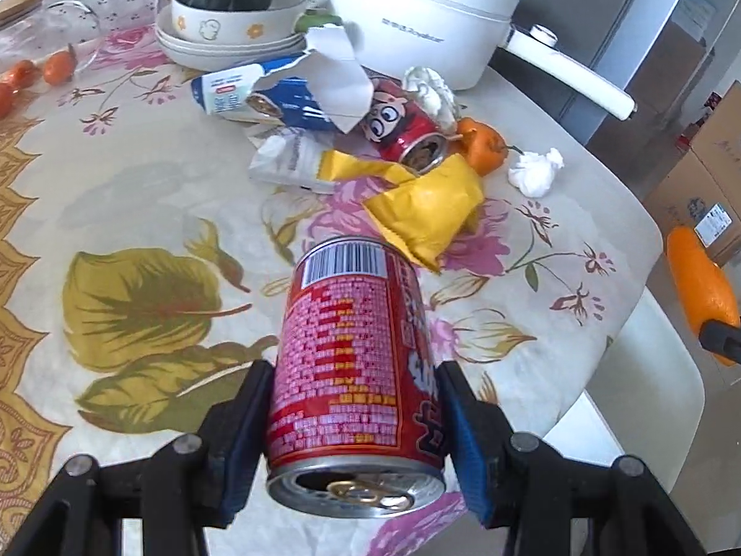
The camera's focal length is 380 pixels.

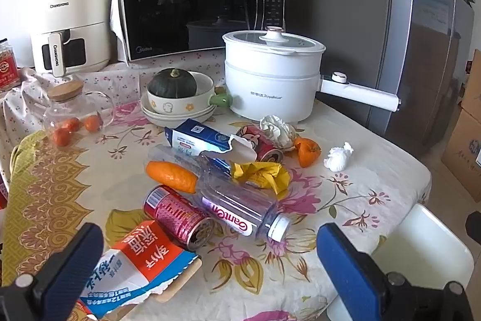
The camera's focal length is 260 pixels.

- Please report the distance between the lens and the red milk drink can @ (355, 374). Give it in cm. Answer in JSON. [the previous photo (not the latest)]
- {"value_cm": 9.4}
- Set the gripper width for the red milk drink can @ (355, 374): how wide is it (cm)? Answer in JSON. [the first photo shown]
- {"value_cm": 4.5}
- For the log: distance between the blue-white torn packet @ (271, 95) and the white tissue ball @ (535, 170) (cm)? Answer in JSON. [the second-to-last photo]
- {"value_cm": 23.9}
